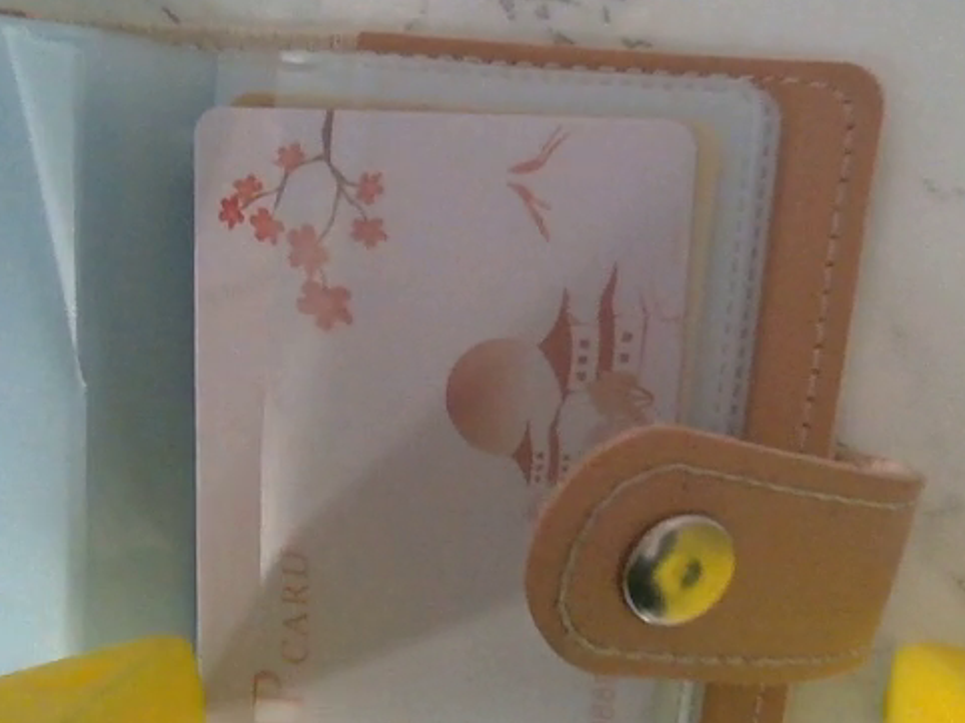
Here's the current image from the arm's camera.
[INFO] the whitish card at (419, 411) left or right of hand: Left.
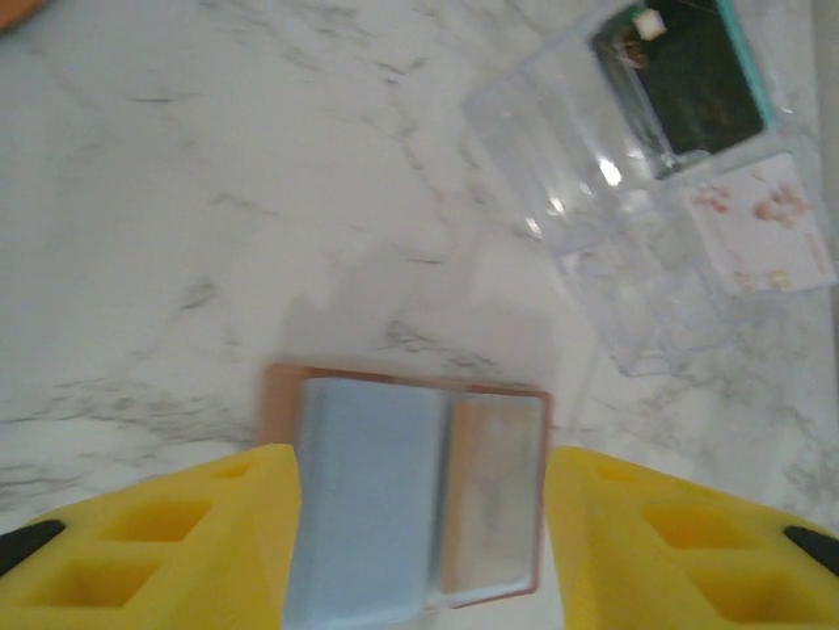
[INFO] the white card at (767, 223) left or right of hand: Right.
